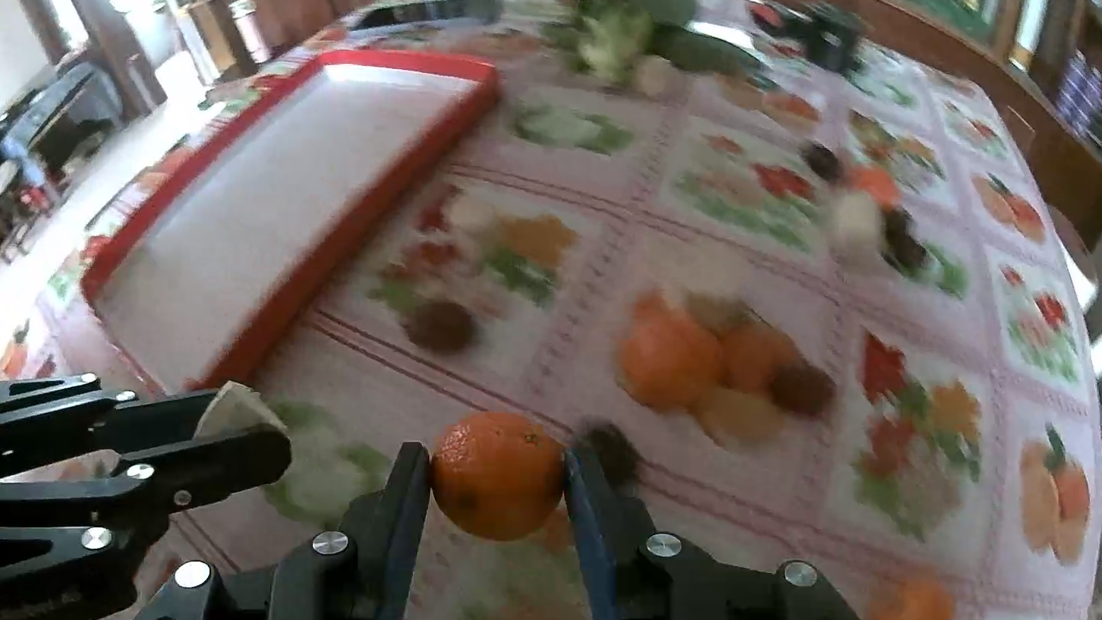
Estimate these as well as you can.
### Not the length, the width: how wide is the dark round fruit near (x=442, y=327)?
Probably around 1.0 in.

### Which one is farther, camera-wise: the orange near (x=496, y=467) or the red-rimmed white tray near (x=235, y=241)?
The red-rimmed white tray.

